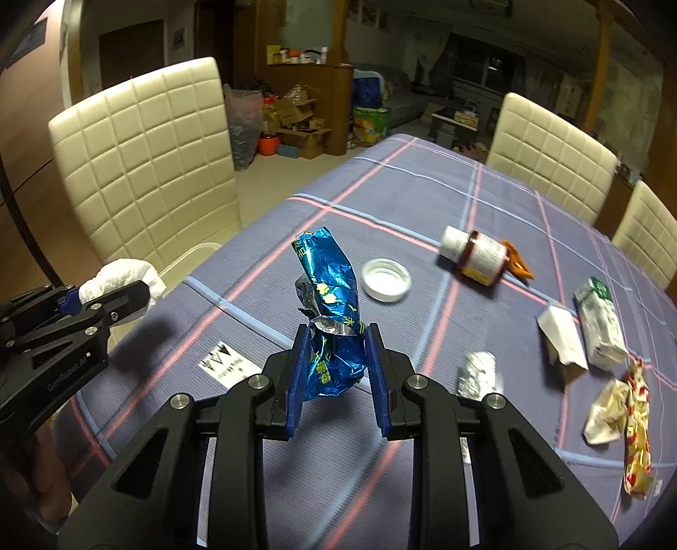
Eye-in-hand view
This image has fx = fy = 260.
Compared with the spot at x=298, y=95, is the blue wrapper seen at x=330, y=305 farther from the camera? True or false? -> false
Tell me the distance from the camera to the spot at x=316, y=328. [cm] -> roughly 11.5 centimeters
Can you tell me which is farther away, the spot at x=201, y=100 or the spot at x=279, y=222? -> the spot at x=201, y=100
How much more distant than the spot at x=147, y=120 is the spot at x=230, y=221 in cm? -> roughly 31.6 centimeters
